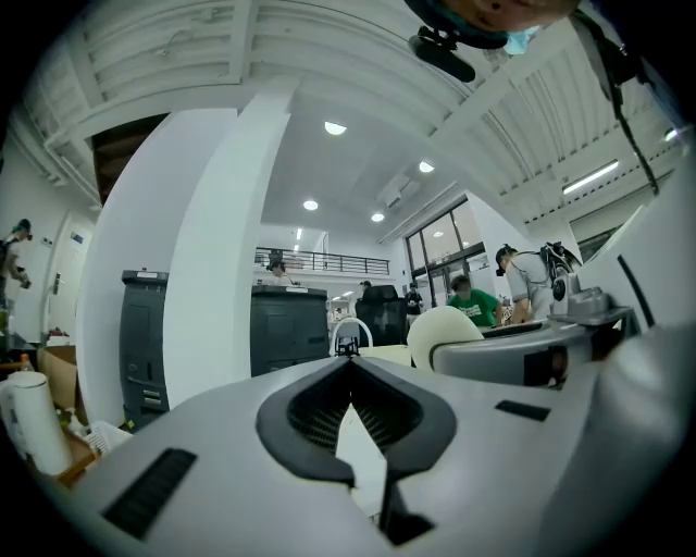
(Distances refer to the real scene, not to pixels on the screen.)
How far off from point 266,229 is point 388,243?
523.1 centimetres

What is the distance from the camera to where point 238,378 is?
35.3 cm

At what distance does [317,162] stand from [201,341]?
196.55 inches

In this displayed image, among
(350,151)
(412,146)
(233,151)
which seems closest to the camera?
(233,151)

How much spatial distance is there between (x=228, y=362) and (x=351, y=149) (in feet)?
16.320

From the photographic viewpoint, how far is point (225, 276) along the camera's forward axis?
1.225 ft

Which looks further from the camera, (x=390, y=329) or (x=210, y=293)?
(x=390, y=329)

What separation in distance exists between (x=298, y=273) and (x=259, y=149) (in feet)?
16.704

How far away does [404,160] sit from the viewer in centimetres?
397.6

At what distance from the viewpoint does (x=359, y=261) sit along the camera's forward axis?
6.634 m

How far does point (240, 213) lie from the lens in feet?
1.387

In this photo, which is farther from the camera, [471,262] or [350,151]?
[471,262]

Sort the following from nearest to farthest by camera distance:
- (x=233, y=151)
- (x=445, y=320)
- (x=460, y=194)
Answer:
(x=445, y=320)
(x=233, y=151)
(x=460, y=194)

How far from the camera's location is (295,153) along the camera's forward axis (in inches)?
142.31

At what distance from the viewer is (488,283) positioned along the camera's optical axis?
381.1cm

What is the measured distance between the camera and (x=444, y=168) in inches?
56.05

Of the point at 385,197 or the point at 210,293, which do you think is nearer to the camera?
the point at 210,293

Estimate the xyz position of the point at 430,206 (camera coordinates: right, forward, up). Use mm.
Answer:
(2817, 5089, 2532)

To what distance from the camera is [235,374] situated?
0.332 m

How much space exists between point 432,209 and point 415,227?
1041 millimetres

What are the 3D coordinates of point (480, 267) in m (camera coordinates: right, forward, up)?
(3.967, 4.185, 0.355)

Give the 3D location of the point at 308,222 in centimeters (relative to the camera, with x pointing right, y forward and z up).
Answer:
(-158.4, 607.2, 219.2)

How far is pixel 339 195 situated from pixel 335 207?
20.99 inches
